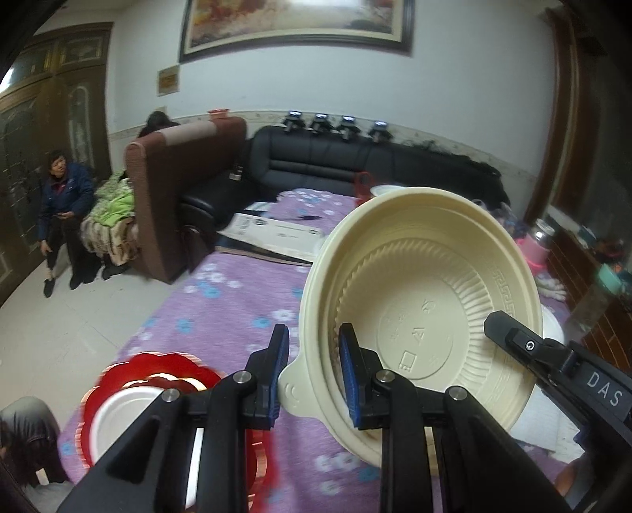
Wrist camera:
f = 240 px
Input: Would you say the red plate located at (x=158, y=379) sits under 0.3 meters away from the camera?
(A) No
(B) Yes
Output: (B)
Input: the purple-clothed bench located at (x=221, y=312) vs the point at (x=190, y=210), which is further away
(A) the point at (x=190, y=210)
(B) the purple-clothed bench located at (x=221, y=312)
Output: (A)
Input: Kindly provide the distance between the point at (x=436, y=152) and the red plate located at (x=158, y=379).
(A) 1.719 meters
(B) 2.815 meters
Output: (A)
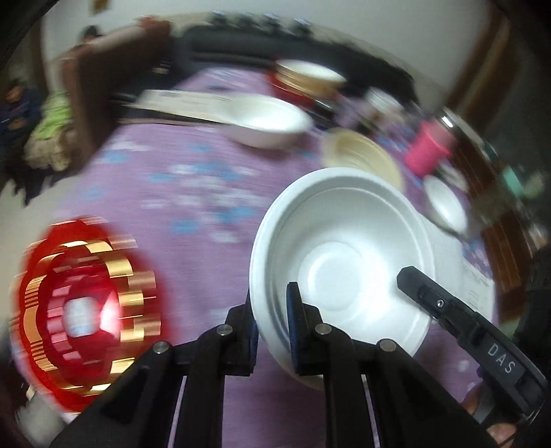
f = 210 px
Input: Would you say the purple flowered tablecloth located at (x=179, y=179) sits under 0.6 meters away from the camera?
(A) No
(B) Yes
Output: (B)
Input: the pink knitted cup sleeve located at (x=430, y=152) vs the point at (x=175, y=184), which is further away
(A) the point at (x=175, y=184)
(B) the pink knitted cup sleeve located at (x=430, y=152)
Output: (B)
Input: Kindly provide the distance between the point at (x=322, y=243) and the pink knitted cup sleeve located at (x=430, y=152).
(A) 0.409 meters
(B) 0.145 meters
(C) 0.244 meters
(D) 0.686 meters
Output: (A)
